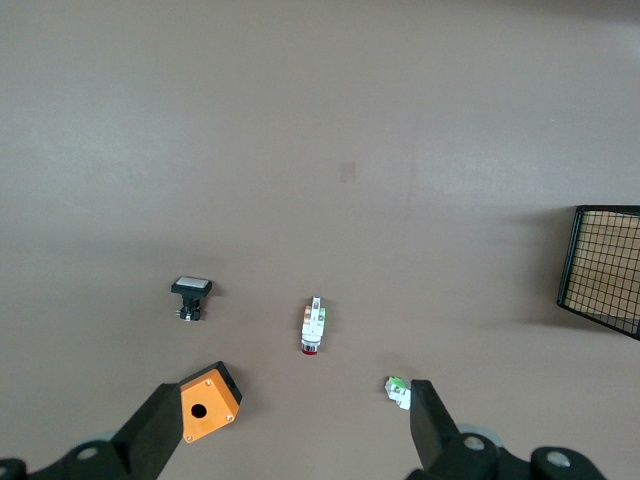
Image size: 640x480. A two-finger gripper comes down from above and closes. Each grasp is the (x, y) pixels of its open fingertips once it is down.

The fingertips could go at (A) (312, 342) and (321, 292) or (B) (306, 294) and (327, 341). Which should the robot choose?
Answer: B

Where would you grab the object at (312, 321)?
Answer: [[297, 320], [329, 327]]

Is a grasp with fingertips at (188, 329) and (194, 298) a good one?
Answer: No

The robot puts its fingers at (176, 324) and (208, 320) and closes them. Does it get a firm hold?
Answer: No

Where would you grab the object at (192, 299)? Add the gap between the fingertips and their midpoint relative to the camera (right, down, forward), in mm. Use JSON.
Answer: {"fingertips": [[184, 325], [193, 270]], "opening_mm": 85, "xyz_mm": [-201, 81, 579]}

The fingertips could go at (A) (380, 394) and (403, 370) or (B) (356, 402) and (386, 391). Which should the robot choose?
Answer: A

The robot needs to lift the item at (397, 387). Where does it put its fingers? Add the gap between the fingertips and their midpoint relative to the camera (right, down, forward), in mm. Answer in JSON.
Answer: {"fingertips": [[381, 393], [411, 381]], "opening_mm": 50, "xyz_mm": [113, 221, 598]}

